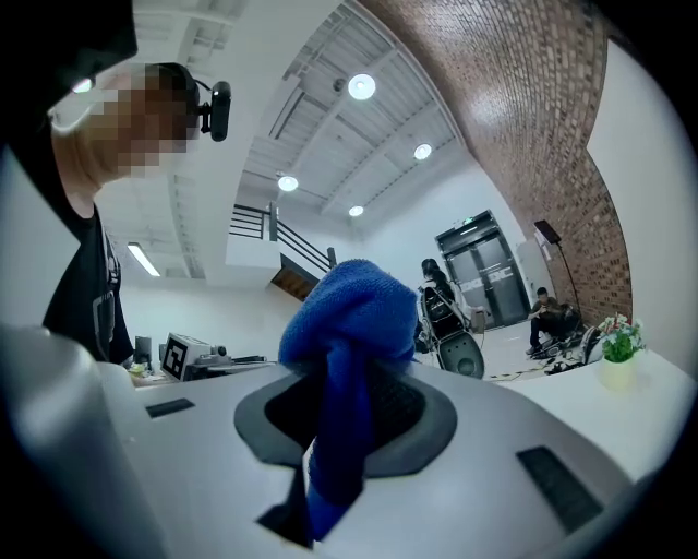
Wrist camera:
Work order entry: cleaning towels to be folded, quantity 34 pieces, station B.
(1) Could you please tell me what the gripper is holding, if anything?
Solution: The gripper appears to be holding a blue cloth.
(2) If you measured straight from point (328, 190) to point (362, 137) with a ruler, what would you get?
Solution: Approx. 2.3 m
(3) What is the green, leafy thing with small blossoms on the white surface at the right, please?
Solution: A potted flowering plant
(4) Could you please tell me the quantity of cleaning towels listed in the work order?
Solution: 34 pieces
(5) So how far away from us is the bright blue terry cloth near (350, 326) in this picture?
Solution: Approx. 0.1 m
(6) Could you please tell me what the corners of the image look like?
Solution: Dark, with fisheye vignetting
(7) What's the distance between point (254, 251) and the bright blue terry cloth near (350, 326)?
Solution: Approx. 3.5 m
